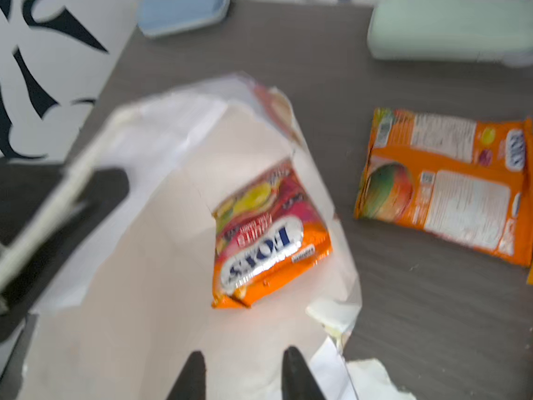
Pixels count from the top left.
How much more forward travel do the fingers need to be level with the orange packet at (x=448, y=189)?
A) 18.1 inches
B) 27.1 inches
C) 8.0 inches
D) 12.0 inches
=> C
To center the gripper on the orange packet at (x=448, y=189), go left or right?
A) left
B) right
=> B
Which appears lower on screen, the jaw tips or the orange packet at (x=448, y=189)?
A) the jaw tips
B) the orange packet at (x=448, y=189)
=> A
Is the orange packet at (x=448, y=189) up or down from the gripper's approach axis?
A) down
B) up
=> A
